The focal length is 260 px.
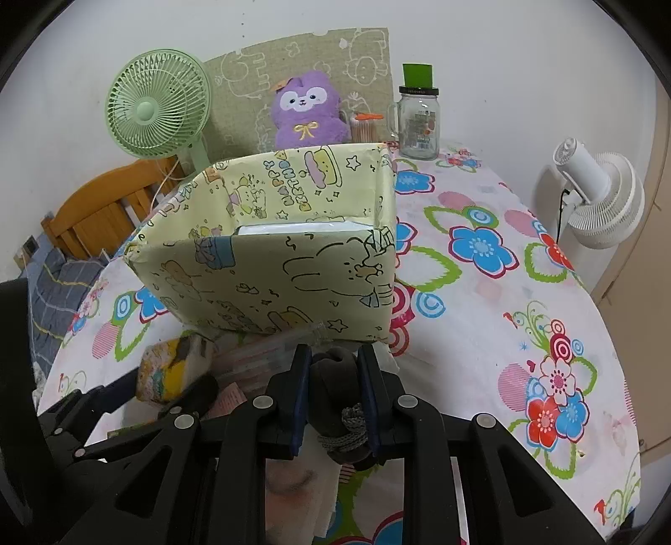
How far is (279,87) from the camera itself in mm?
398

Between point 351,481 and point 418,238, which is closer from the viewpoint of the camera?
point 351,481

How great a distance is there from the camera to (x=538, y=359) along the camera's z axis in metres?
0.149

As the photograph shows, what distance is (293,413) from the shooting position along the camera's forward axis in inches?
2.75

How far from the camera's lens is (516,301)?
0.189 m

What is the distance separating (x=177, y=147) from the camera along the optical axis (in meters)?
0.350

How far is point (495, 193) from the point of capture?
314mm

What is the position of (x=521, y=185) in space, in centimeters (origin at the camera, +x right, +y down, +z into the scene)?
(53.0, -28.9, 54.5)

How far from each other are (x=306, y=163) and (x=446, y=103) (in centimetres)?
45.3

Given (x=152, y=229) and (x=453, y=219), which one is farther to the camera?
(x=453, y=219)

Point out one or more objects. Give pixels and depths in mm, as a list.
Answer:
- dark drawstring pouch (336, 377): 103 mm
- open patterned box (294, 268): 132 mm

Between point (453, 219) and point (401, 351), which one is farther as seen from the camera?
point (453, 219)

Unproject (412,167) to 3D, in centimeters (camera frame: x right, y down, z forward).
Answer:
(13.4, -20.4, 39.2)

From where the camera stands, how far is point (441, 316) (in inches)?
7.57

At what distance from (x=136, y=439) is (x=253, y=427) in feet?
0.137

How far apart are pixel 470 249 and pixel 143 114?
507mm

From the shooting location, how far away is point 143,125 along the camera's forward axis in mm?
274

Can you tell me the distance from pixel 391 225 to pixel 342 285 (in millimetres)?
41
